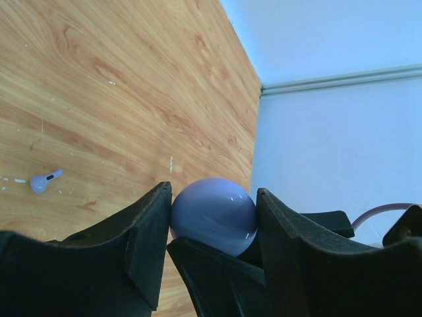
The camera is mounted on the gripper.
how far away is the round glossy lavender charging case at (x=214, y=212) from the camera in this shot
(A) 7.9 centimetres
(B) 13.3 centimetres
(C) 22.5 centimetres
B
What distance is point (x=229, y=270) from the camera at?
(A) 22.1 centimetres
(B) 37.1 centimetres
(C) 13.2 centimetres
C
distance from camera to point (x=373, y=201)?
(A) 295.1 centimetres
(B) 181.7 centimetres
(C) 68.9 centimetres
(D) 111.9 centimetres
C
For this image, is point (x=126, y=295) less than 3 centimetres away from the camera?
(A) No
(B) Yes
A
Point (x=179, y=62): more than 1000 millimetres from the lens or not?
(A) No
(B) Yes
A
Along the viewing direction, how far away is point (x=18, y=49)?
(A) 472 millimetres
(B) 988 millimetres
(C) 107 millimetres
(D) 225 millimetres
D
